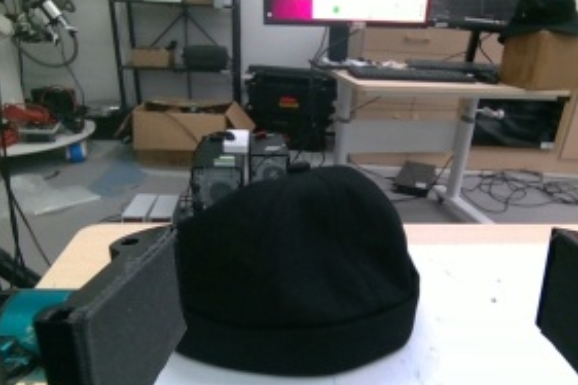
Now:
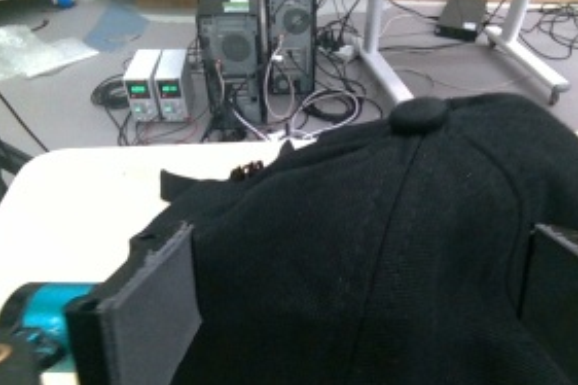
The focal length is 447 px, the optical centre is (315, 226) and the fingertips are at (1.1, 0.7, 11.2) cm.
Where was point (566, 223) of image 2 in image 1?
[359, 210]
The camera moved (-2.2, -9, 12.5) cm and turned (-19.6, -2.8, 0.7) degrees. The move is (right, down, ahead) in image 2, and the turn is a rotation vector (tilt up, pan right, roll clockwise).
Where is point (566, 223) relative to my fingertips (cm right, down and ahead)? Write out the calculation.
Match in image 1: (359, 210)
Lens distortion: small
With the camera's turn undone = (359, 210) rotated by (19.6, 2.8, -0.7) degrees = (384, 47)
Disparity in x = 384 − 566 = -182 px
Pixels from centre = 384 − 315 = 69 px
Depth = (focal length × move right − pixels from centre × move ahead) / disparity = (447 × (-2.2) − 69 × 12.5) / (-182) = (-983.4 − 862.5) / (-182) = -1845.9 / (-182) = 10.1 cm
Right of the camera = (x − centre x) × depth / focal length = (566 − 315) × 10.1 / 447 = 5.7 cm
Down from the camera = (y − centre y) × depth / focal length = (223 − 226) × 10.1 / 447 = -0.1 cm
Offset = (right, down, depth) − fingertips = (5.7, -0.1, 10.1) − (1.1, 0.7, 11.2) = (4.6, -0.8, -1.1) cm
Between the fingers? maybe
